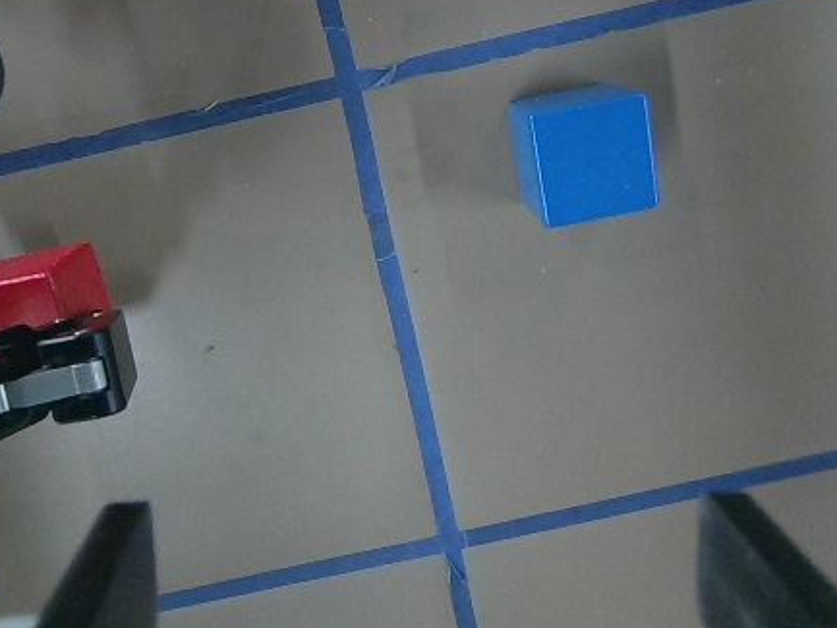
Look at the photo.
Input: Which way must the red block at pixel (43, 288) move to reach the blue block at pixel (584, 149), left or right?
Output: Right.
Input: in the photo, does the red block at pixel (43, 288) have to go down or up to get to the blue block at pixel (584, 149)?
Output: Up.
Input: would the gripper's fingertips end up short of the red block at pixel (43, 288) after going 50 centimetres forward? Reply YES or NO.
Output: NO.
